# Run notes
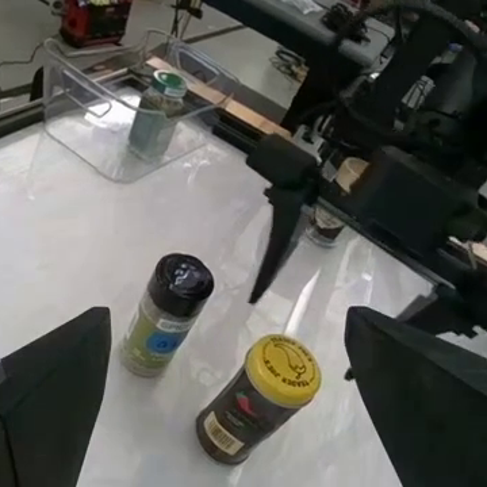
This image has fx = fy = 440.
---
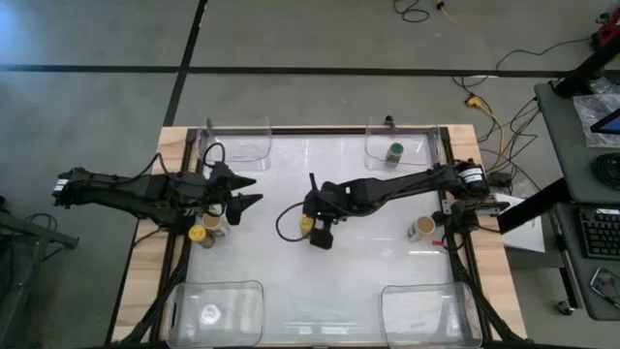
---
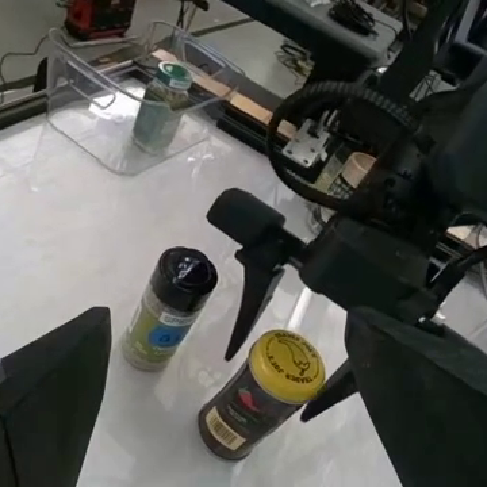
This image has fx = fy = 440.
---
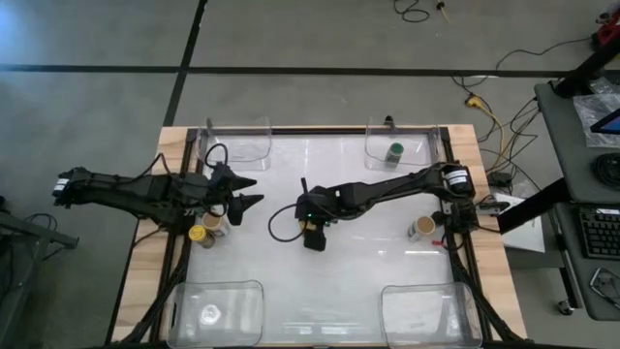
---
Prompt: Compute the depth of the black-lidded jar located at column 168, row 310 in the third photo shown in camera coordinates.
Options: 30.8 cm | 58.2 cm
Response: 30.8 cm

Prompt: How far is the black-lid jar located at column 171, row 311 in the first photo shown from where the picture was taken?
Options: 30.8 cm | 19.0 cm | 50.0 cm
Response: 30.8 cm

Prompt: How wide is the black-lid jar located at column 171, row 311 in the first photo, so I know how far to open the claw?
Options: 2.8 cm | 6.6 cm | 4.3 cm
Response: 4.3 cm

